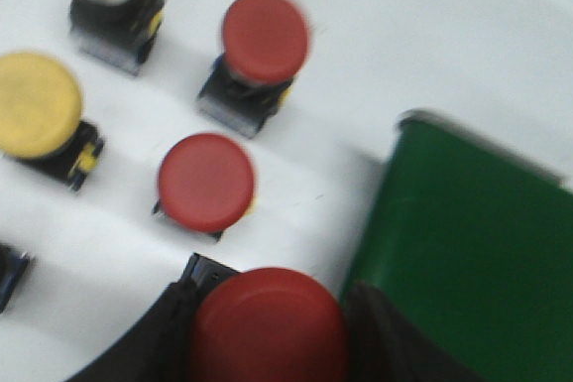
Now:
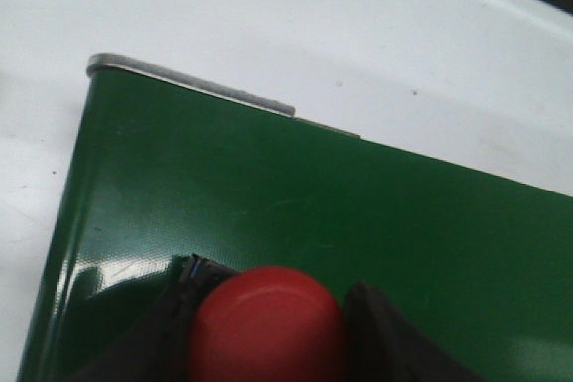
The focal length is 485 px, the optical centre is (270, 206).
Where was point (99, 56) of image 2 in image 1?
[415, 114]
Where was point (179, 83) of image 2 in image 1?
[476, 145]
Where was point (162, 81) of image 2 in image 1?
[462, 141]
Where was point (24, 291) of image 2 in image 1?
hidden
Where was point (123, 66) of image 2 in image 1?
[433, 123]
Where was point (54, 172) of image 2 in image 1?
[321, 196]
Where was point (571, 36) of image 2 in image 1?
out of view
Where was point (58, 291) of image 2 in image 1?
hidden
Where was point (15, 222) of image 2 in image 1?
[286, 231]
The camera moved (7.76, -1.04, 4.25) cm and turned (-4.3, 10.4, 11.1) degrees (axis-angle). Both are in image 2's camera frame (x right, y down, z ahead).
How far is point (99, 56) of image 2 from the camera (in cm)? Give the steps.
Same point in image 1: (415, 114)
Lens distortion: small
With the camera's turn undone = (415, 114) rotated by (4.3, -10.4, -11.1) degrees = (302, 62)
Parallax in x = 302 - 99 = 203 px
Pixels from centre = 302 - 270 = 32 px
Depth = (focal length · move right - pixels from centre · move ahead) / parallax = (485 · 7.76 - 32 · 4.25) / 203 = (3763.6 - 136) / 203 = 3627.6 / 203 = 17.9 cm
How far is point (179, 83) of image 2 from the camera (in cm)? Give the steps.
Same point in image 1: (476, 145)
Lens distortion: small
With the camera's turn undone = (476, 145) rotated by (4.3, -10.4, -11.1) degrees = (363, 83)
Parallax in x = 363 - 179 = 184 px
Pixels from centre = 363 - 270 = 93 px
Depth = (focal length · move right - pixels from centre · move ahead) / parallax = (485 · 7.76 - 93 · 4.25) / 184 = (3763.6 - 395.25) / 184 = 3368.35 / 184 = 18.3 cm
